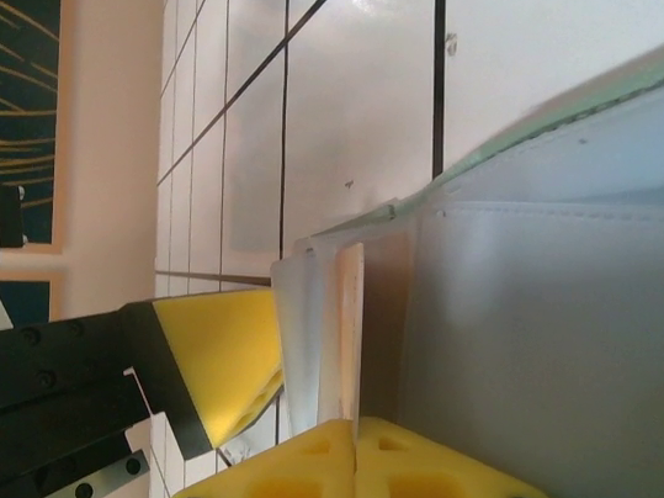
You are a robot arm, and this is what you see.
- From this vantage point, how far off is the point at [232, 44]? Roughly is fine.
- 284 millimeters.
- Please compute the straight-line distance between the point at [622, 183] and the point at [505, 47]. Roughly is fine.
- 40 millimeters.
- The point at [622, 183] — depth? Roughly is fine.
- 68 millimeters.
